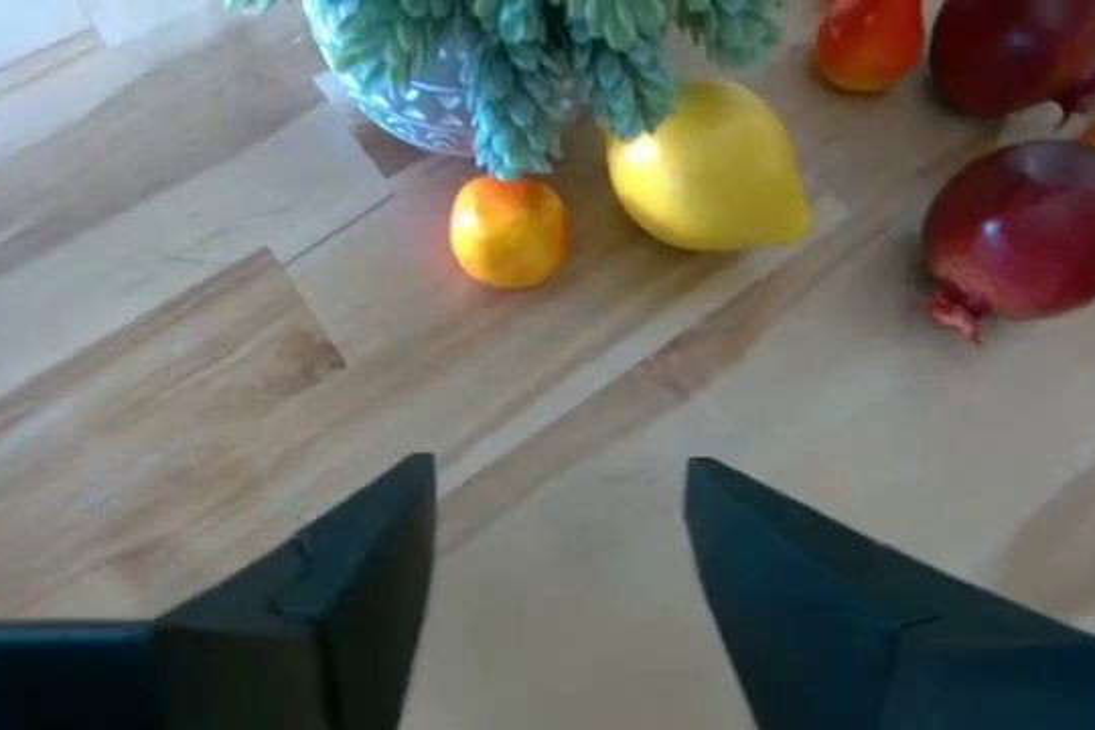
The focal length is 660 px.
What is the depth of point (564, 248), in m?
0.182
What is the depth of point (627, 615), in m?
0.171
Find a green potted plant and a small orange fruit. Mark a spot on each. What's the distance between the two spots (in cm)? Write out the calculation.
Green potted plant: at (536, 49), depth ≈ 13.3 cm
Small orange fruit: at (509, 230), depth ≈ 17.3 cm
Gap in the image plane ≈ 2.9 cm
Depth gap = 17.3 − 13.3 = 4.0 cm
Straight-line distance = √(gap in the image plane² + depth gap²) = √(2.9² + 4.0²) = 4.9 cm
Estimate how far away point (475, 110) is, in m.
0.140
